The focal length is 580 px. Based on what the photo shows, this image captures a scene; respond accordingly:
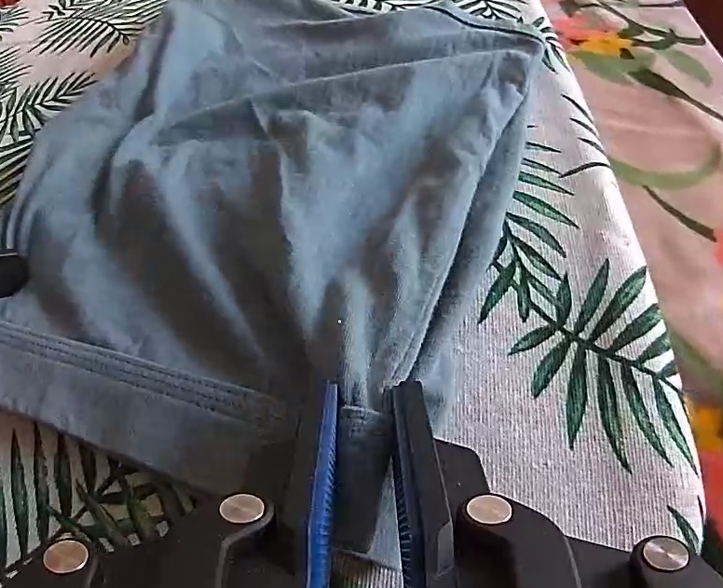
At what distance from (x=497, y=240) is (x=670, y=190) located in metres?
0.516

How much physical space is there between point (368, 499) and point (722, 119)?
815 mm

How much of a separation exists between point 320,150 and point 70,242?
0.101 metres

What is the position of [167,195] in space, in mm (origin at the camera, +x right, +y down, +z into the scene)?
(-71, -35, 202)

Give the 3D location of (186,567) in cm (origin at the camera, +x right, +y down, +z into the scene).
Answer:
(-2.2, 3.6, 6.7)

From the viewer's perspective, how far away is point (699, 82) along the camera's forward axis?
0.746 meters

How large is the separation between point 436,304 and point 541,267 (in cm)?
4.5

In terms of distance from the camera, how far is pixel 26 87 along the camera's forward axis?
31.8 centimetres

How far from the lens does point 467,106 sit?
23.3 cm

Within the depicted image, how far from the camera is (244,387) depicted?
0.512 ft

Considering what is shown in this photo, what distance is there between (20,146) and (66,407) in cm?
18.8

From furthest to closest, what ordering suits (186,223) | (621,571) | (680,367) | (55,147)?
1. (680,367)
2. (55,147)
3. (186,223)
4. (621,571)

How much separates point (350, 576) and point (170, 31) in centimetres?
27.4

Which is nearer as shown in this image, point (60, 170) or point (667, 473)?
point (667, 473)

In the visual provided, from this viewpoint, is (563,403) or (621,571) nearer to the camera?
(621,571)

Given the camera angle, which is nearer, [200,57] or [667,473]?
[667,473]

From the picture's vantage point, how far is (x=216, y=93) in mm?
251

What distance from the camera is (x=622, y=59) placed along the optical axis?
787 millimetres

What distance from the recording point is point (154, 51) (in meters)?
0.271

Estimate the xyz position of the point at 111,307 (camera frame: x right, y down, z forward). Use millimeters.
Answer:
(-81, 5, 178)

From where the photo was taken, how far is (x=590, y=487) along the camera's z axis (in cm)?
14.5

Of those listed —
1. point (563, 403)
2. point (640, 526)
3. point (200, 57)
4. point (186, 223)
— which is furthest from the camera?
point (200, 57)

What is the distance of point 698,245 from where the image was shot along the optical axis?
540 millimetres
